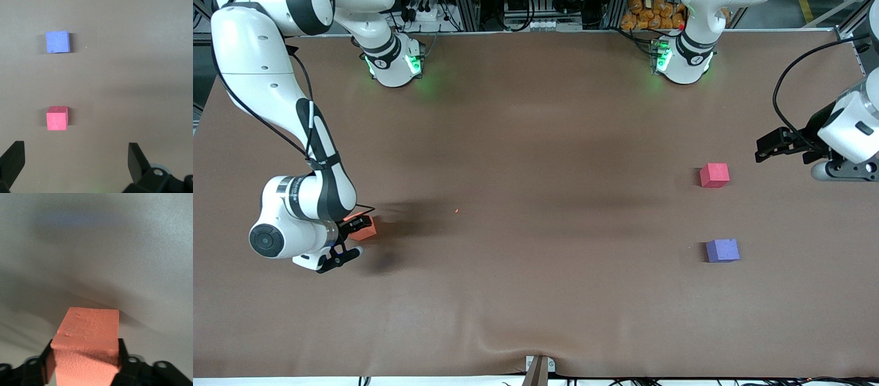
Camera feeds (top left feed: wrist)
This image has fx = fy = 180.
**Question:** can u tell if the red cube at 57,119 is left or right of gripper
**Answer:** left

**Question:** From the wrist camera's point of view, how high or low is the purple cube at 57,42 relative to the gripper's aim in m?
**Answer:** 0.155 metres up

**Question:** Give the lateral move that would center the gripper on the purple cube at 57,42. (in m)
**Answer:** 0.075 metres to the left

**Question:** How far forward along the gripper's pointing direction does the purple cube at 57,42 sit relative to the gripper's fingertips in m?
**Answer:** 0.352 metres

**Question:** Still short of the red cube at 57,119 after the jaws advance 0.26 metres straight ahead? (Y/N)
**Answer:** Y

